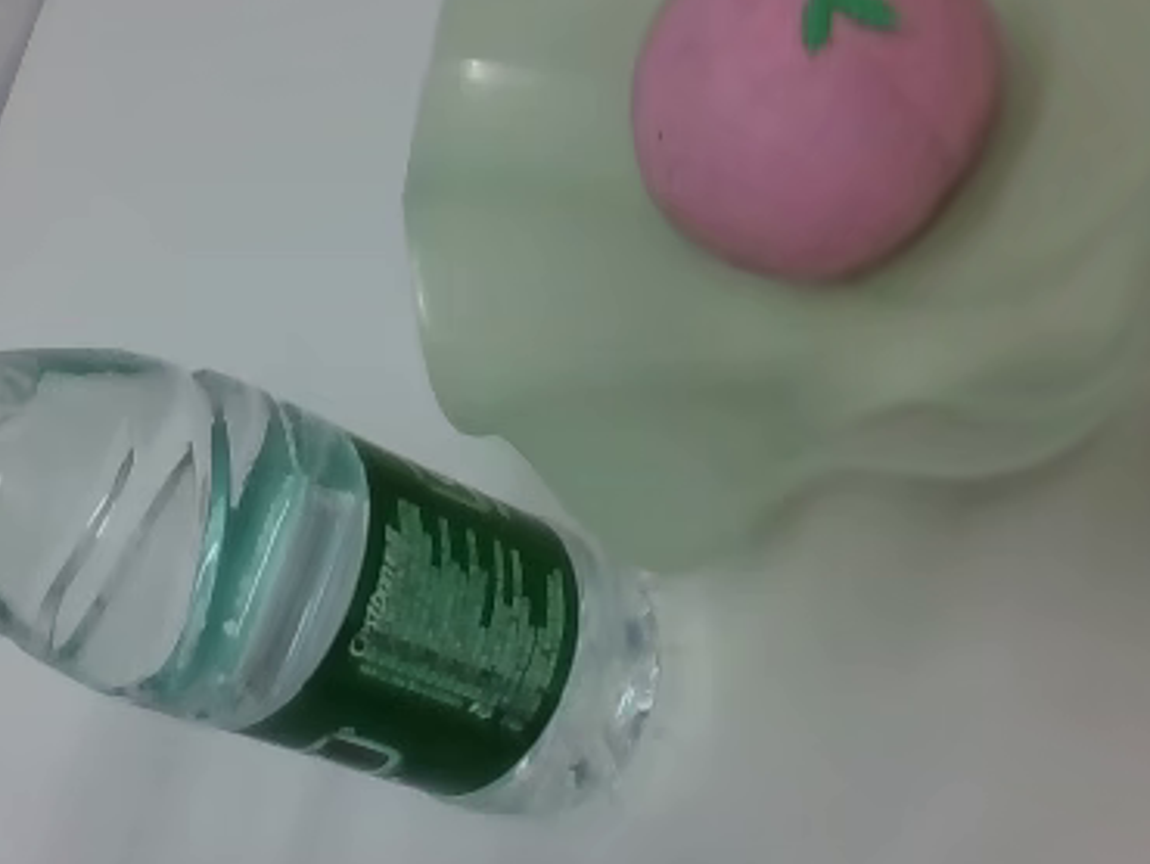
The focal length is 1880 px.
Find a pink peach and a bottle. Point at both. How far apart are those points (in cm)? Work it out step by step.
Pink peach: pixel (818, 91), depth ≈ 32.6 cm
Bottle: pixel (296, 607), depth ≈ 31.9 cm
Difference across the image ≈ 12.6 cm
Depth difference = 32.6 − 31.9 = 0.7 cm
Total distance = √(difference across the image² + depth difference²) = √(12.6² + 0.7²) = 12.6 cm
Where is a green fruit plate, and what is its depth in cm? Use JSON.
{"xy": [635, 408], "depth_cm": 35.4}
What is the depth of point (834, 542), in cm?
35.4
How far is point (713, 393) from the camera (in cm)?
35.9
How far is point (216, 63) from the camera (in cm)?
61.6
